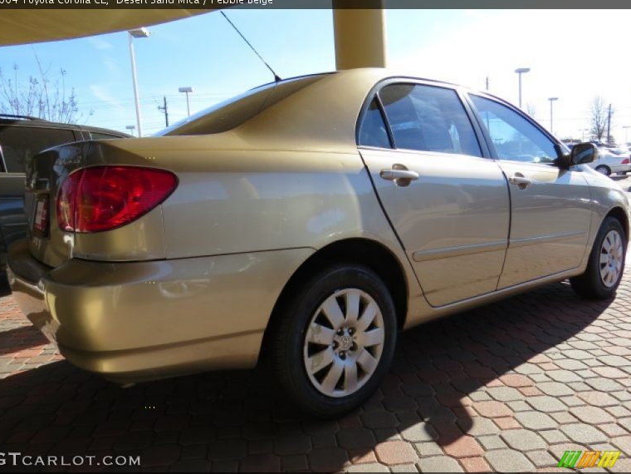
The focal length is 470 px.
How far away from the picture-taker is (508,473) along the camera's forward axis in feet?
6.19

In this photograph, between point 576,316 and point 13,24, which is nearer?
point 576,316

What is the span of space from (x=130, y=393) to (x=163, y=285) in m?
1.33

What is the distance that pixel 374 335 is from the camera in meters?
2.33

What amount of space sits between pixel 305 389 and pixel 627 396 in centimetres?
173

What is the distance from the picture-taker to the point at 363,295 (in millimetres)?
2299

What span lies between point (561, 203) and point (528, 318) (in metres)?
0.96

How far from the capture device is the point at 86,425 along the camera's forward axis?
234cm

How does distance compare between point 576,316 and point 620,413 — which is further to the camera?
point 576,316

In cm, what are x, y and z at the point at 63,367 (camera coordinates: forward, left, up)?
(307, 167, -86)

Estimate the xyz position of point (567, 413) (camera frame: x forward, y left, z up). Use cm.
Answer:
(232, -125, -87)

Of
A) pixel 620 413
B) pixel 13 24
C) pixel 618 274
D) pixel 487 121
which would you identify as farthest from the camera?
pixel 13 24

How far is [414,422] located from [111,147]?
184 cm

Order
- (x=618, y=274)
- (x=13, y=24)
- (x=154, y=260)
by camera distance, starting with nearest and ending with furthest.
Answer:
(x=154, y=260), (x=618, y=274), (x=13, y=24)

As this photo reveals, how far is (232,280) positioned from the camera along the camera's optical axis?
1.83m

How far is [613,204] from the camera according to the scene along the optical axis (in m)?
4.03

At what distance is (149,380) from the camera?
184 cm

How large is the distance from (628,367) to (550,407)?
2.64ft

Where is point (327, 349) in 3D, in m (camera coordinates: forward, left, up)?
(2.18, -0.06, -0.53)

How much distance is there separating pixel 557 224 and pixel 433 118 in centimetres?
134

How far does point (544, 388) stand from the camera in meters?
2.58

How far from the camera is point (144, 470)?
1954 mm
